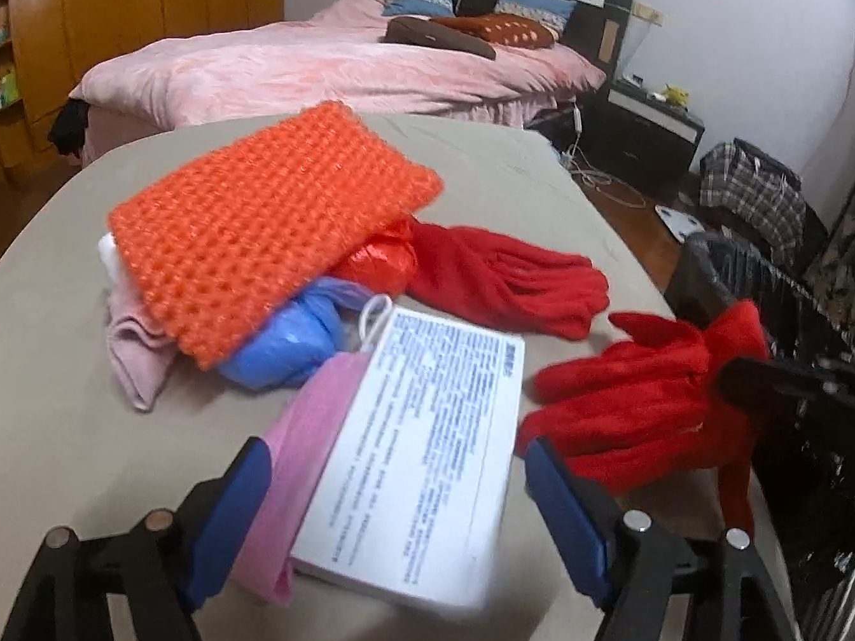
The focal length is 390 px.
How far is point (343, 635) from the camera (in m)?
0.101
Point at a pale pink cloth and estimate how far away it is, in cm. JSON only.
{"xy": [137, 346], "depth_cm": 13.3}
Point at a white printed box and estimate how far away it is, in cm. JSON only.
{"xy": [417, 454], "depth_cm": 11.4}
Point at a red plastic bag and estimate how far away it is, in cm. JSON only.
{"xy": [379, 257], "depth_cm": 17.3}
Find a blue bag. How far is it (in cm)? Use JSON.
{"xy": [284, 340], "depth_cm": 14.5}
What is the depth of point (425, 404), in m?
0.126
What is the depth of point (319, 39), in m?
0.952
